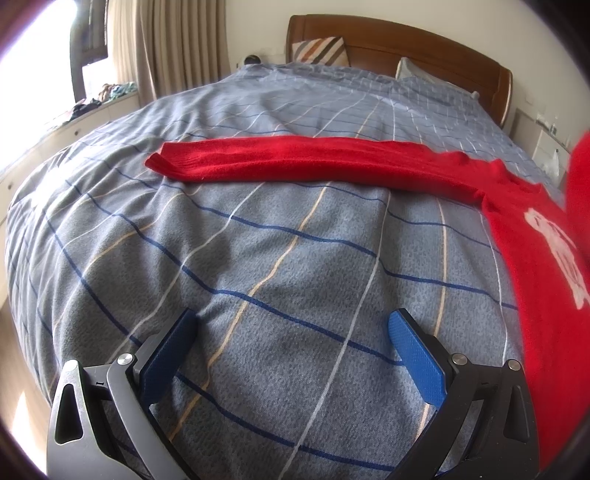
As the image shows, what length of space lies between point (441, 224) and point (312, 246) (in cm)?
10.3

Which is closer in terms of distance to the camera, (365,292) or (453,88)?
(365,292)

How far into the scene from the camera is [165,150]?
199 millimetres

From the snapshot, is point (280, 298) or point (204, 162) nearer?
point (280, 298)

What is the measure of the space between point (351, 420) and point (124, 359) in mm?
88

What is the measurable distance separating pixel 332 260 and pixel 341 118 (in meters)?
0.29

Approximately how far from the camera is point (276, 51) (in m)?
1.45

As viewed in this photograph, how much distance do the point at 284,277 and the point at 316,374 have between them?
0.05 metres

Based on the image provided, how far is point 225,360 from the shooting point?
0.259 feet

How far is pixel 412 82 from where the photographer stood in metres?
0.95

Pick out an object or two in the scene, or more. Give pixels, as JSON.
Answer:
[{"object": "red sweater", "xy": [535, 236]}]

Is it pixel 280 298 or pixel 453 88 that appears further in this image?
pixel 453 88

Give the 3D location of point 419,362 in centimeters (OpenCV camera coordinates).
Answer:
(4.7, 4.4, 6.7)

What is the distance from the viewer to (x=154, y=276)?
10.1cm

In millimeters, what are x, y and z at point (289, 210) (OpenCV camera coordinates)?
(-2, -22, 148)

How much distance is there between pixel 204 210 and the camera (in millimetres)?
148

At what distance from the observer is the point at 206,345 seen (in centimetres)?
8.4

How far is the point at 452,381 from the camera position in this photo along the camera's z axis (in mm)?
49
